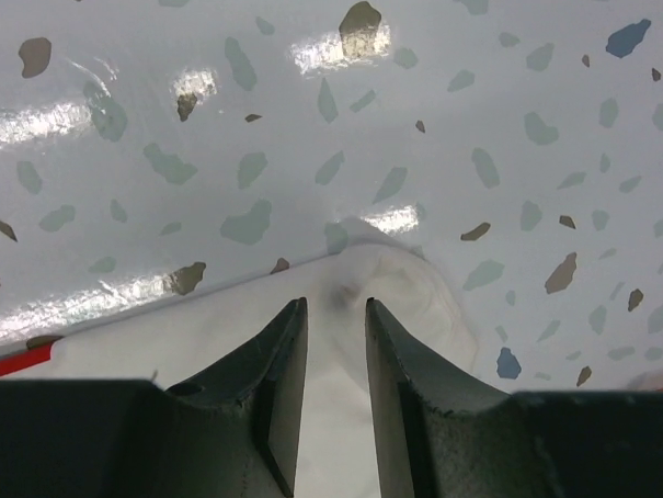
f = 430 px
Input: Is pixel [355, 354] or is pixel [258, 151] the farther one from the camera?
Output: pixel [355, 354]
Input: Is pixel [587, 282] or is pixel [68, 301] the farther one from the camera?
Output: pixel [587, 282]
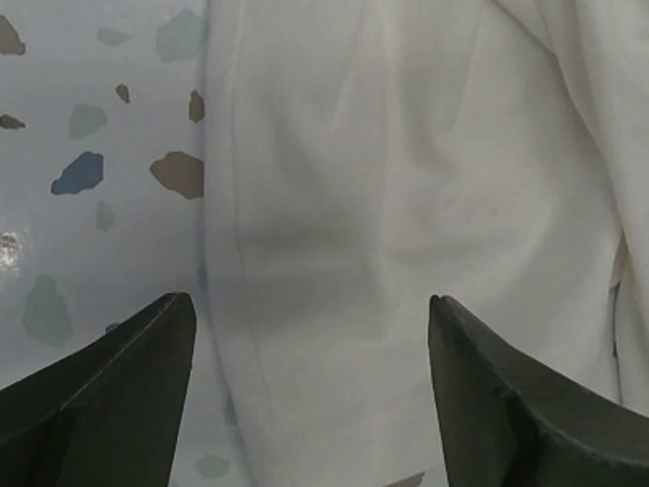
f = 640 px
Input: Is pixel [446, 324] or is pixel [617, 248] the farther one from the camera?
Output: pixel [617, 248]
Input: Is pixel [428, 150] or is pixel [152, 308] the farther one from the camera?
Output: pixel [428, 150]
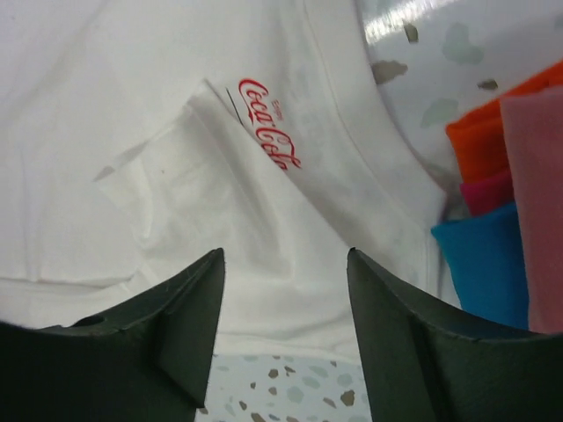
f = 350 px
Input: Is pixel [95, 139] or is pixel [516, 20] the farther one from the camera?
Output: pixel [95, 139]
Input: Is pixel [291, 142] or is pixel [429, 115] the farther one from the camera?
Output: pixel [291, 142]
